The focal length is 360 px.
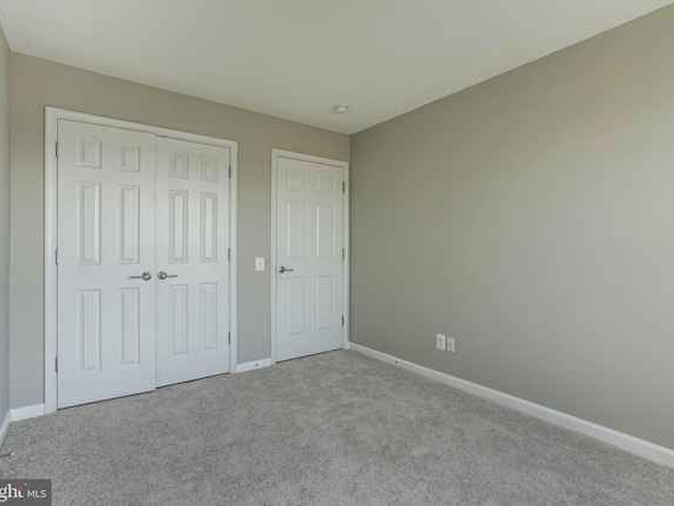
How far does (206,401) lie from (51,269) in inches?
56.1

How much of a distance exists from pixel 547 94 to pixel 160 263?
3.14m

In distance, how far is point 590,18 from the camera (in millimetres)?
1980

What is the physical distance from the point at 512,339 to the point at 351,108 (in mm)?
2399

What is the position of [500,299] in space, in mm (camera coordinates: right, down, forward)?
(1226, 346, 2655)

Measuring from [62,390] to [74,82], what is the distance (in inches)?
86.5

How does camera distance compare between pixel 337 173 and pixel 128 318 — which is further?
pixel 337 173

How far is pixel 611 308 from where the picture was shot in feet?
6.87

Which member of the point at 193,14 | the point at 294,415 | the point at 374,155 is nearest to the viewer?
the point at 193,14

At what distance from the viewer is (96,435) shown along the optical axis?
226cm

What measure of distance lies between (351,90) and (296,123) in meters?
0.93

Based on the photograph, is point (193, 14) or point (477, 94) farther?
point (477, 94)

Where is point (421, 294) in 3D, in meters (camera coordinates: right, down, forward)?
(0.78, 0.38, 3.28)

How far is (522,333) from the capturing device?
8.28 ft

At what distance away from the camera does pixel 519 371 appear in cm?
254

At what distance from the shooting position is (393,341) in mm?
3579

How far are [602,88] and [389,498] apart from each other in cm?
257

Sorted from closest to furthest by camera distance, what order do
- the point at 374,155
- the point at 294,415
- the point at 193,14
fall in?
the point at 193,14
the point at 294,415
the point at 374,155

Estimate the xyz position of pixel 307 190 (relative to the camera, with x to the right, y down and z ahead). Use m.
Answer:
(-0.31, -0.66, 3.80)

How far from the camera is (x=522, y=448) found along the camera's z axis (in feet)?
6.73

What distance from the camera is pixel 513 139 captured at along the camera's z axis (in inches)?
101

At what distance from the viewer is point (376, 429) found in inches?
90.2

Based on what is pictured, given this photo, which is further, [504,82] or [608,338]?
[504,82]
